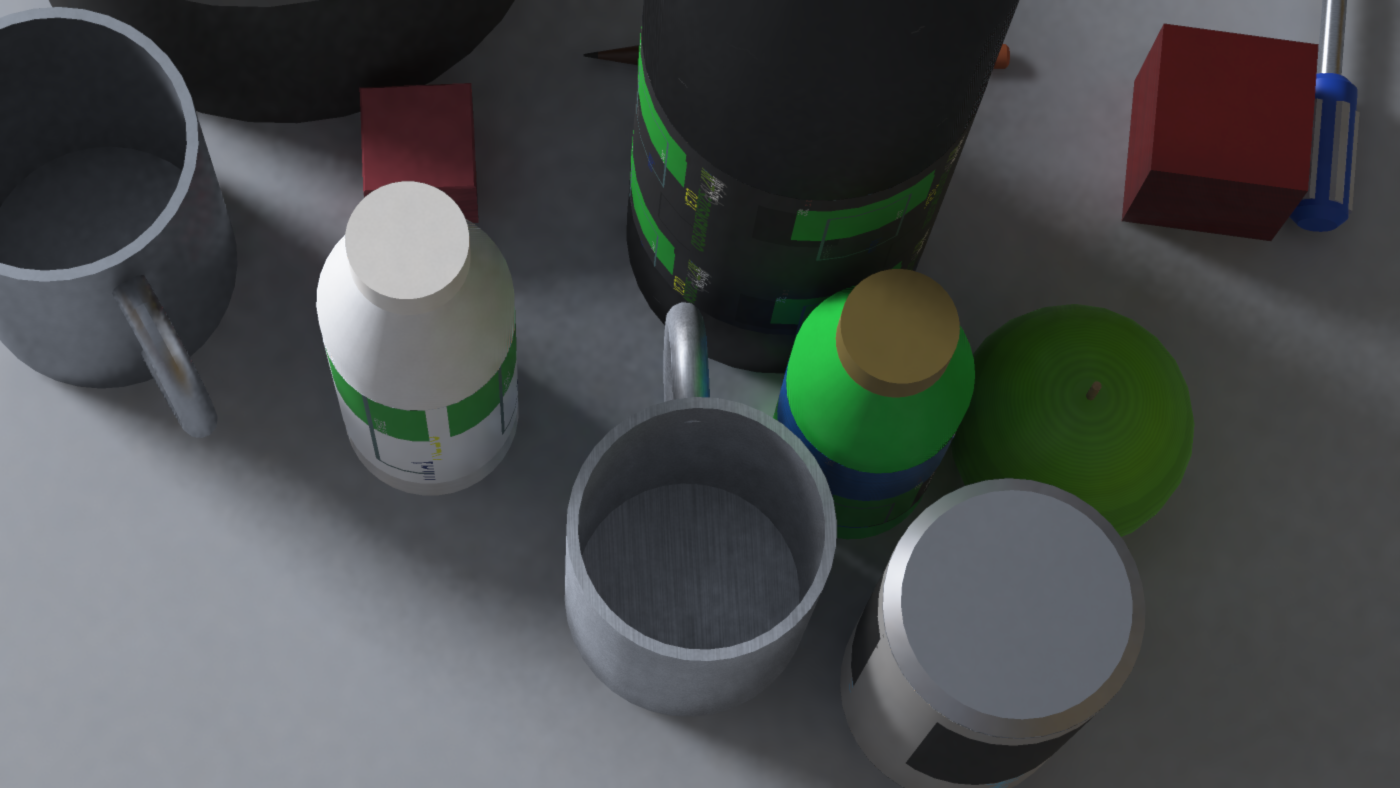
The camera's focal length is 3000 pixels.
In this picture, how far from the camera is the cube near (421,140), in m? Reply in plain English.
The distance from the camera to the cube near (421,140) is 0.865m.
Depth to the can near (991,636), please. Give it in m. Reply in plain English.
From where the picture was taken, the can near (991,636) is about 0.742m away.
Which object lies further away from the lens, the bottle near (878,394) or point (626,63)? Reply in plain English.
Of the pair the bottle near (878,394) and point (626,63), the one farther out is point (626,63).
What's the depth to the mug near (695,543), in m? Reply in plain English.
From the lens, the mug near (695,543) is about 0.866m away.
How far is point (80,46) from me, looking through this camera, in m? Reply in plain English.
The camera is separated from point (80,46) by 0.813m.
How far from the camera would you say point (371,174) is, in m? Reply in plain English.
Measured from the camera, point (371,174) is 0.861m away.
